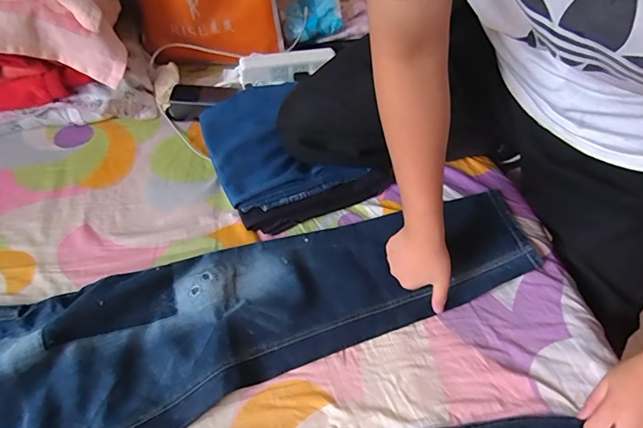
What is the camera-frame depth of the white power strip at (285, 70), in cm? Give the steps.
Opposite edges: (236, 67), (335, 55)
Actual size across the line of sight: about 19.2 cm
Size in the image = sqrt((335 - 236)^2 + (67 - 55)^2) = 100 px
Focal length: about 430 px
Distance = focal length * actual size / size in the image = 430 * 19.2 / 100 = 82.6 cm
